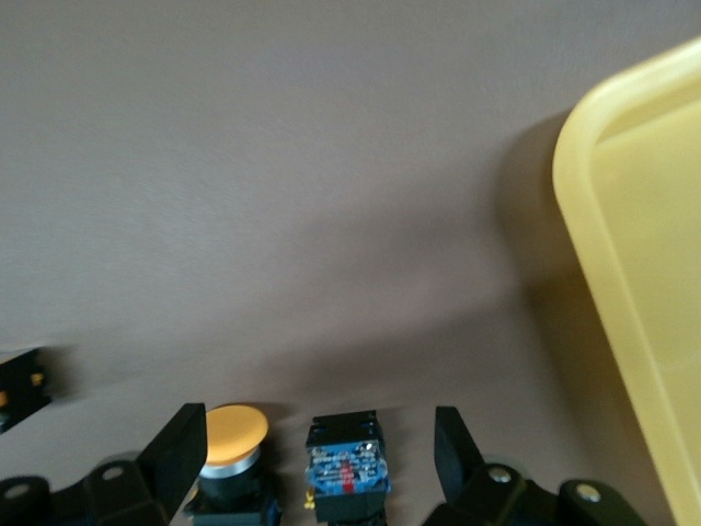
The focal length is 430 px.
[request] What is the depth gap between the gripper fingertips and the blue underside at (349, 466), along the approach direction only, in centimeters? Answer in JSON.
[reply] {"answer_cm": 2.0}
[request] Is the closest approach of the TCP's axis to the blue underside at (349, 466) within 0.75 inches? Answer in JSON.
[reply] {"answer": false}
